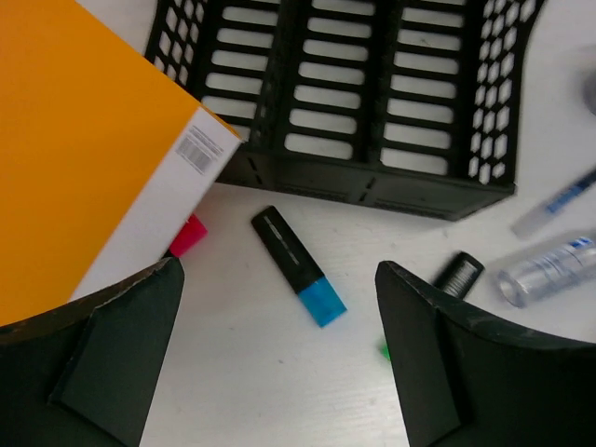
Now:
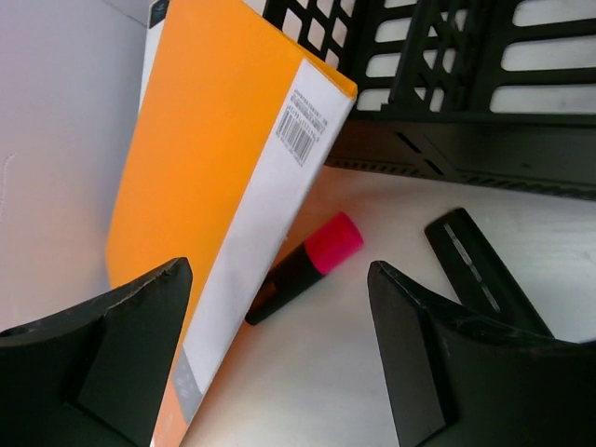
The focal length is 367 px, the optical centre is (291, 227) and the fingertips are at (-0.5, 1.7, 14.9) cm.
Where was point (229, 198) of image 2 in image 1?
[127, 186]
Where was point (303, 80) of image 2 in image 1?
[199, 120]
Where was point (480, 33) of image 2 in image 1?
[279, 100]
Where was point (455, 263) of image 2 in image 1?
[272, 239]
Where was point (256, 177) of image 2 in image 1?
[157, 176]
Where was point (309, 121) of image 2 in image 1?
[208, 147]
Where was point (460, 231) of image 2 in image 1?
[274, 220]
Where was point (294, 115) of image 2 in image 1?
[194, 141]
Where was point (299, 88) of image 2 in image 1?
[197, 125]
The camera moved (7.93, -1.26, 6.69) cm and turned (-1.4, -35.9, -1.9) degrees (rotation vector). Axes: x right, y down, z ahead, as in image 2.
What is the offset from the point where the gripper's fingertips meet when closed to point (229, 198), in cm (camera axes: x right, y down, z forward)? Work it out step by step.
In image 1: (127, 186)
Lens distortion: small
Without the rotation = (127, 186) rotated by (1.4, 35.9, 1.9) degrees = (369, 178)
Disparity in x = 369 - 229 = 140 px
Pixels from centre = 369 - 291 = 78 px
Depth = (focal length · move right - pixels from centre · move ahead) / disparity = (367 · 7.93 - 78 · 6.69) / 140 = (2910.31 - 521.82) / 140 = 2388.49 / 140 = 17.1 cm
Right of the camera = (x - centre x) · depth / focal length = (229 - 291) · 17.1 / 367 = -2.9 cm
Down from the camera = (y - centre y) · depth / focal length = (198 - 227) · 17.1 / 367 = -1.4 cm
From the fingertips = (right, down, depth) - fingertips = (-2.9, -1.4, 17.1) - (-0.5, 1.7, 14.9) = (-2.4, -3.1, 2.2) cm
Between the fingers? no
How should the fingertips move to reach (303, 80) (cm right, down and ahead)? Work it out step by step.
In image 1: (199, 120)
Lens distortion: small
Without the rotation = (199, 120) rotated by (1.4, 35.9, 1.9) degrees = (442, 105)
Disparity in x = 442 - 303 = 139 px
Pixels from centre = 442 - 291 = 151 px
Depth = (focal length · move right - pixels from centre · move ahead) / disparity = (367 · 7.93 - 151 · 6.69) / 139 = (2910.31 - 1010.19) / 139 = 1900.12 / 139 = 13.7 cm
Right of the camera = (x - centre x) · depth / focal length = (303 - 291) · 13.7 / 367 = 0.4 cm
Down from the camera = (y - centre y) · depth / focal length = (80 - 227) · 13.7 / 367 = -5.5 cm
From the fingertips = (right, down, depth) - fingertips = (0.4, -5.5, 13.7) - (-0.5, 1.7, 14.9) = (0.9, -7.2, -1.2) cm
Between the fingers? no
